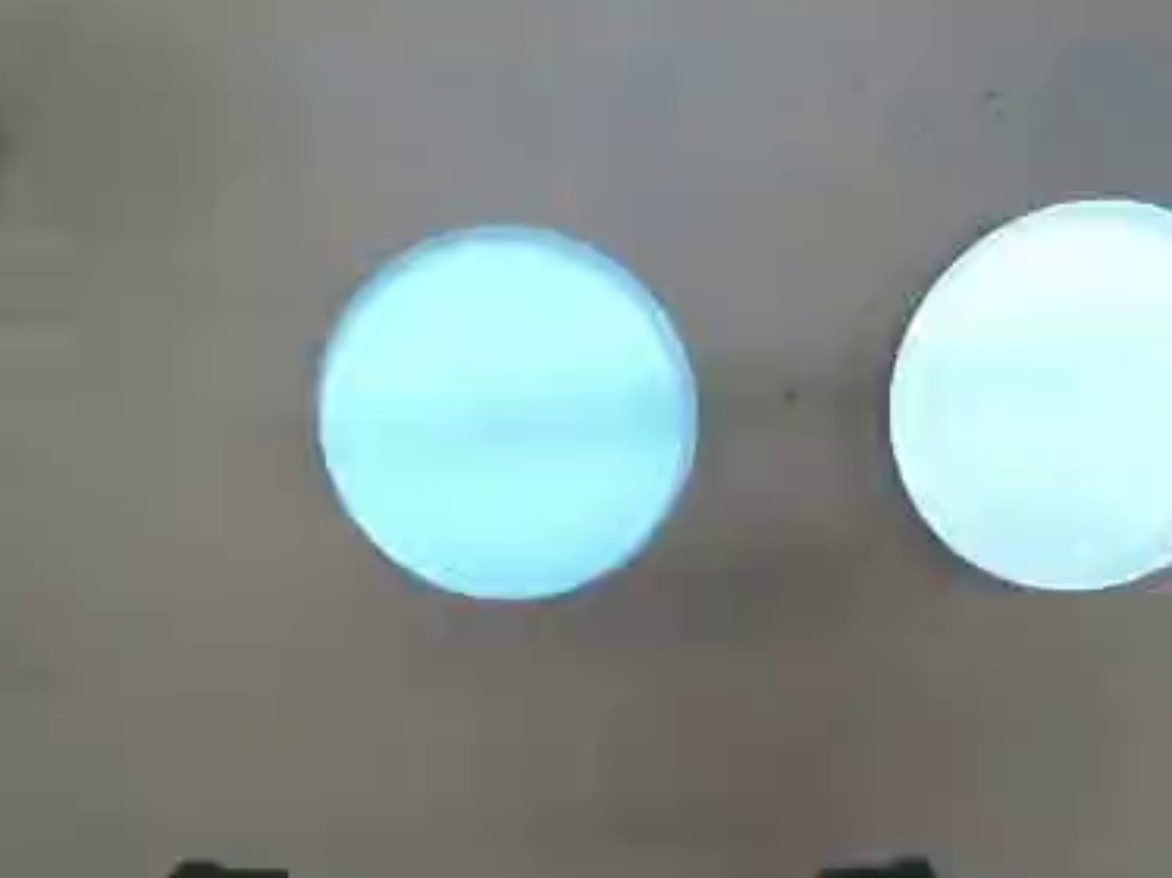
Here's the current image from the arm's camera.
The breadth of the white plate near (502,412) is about 17.5 centimeters.
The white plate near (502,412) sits 55.7 centimeters from the camera.
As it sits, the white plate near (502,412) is 3.1 centimeters tall.
